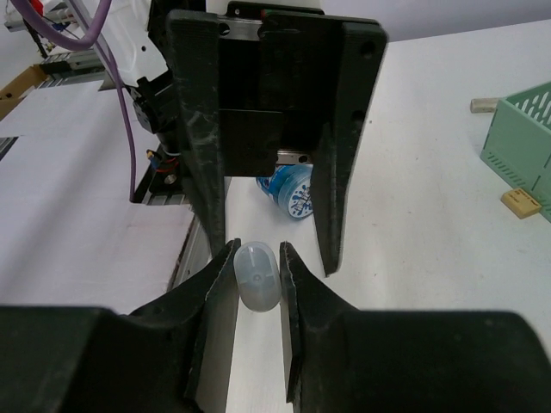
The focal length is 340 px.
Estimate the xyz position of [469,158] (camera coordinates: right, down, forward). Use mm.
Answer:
(254, -69, 438)

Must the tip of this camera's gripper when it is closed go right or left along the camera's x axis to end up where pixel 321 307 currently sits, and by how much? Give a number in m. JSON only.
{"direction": "right", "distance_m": 0.017}

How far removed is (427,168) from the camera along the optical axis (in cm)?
44.3

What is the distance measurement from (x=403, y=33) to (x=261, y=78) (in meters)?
0.647

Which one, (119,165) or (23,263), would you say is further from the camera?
(119,165)

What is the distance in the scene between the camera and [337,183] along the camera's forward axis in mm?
170

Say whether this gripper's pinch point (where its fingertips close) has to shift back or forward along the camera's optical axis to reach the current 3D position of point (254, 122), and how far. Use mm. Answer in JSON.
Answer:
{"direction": "forward", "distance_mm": 35}

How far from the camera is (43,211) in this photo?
1.833ft

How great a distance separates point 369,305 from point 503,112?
259 millimetres

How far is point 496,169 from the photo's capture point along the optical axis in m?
0.412

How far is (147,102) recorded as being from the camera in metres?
0.452

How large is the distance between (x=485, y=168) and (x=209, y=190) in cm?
39.8

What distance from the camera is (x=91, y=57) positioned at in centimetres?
87.9

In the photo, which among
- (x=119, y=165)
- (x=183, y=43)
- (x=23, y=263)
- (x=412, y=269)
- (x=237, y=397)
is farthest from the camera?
(x=119, y=165)

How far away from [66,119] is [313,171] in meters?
0.764

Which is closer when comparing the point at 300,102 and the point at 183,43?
the point at 183,43

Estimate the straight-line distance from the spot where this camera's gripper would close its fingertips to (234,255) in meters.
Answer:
0.024

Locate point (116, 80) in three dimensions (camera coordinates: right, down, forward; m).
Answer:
(-0.208, -0.171, 0.436)

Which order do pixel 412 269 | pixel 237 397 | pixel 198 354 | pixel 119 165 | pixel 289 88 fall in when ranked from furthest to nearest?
pixel 119 165 > pixel 412 269 > pixel 237 397 > pixel 289 88 > pixel 198 354

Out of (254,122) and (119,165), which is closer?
(254,122)

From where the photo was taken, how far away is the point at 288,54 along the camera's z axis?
16.2 centimetres

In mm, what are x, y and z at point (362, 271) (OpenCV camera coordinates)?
(95, 66, 370)

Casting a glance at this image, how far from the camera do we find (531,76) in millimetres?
514

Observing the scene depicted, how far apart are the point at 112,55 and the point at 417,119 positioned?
43.2 centimetres

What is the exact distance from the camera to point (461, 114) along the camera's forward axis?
0.494 m

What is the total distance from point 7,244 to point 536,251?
2.340 feet

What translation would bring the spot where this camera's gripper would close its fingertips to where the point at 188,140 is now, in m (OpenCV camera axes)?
(-0.036, -0.051, 0.015)
